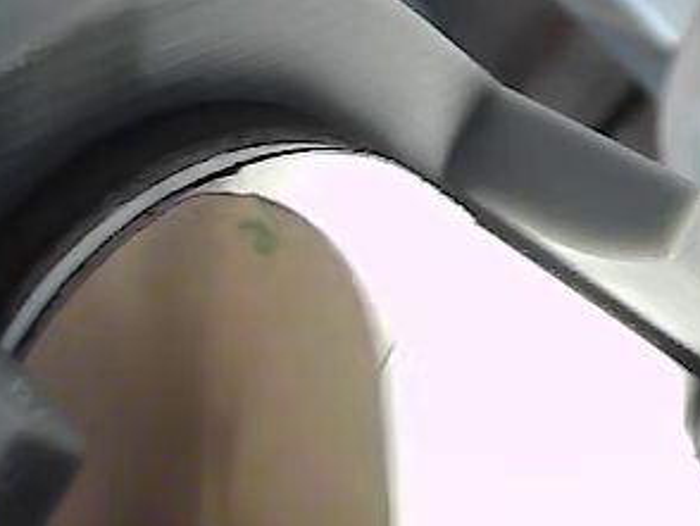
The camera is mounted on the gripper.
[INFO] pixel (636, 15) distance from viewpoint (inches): 11.5
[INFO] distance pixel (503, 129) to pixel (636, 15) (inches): 6.9
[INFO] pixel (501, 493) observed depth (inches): 5.6
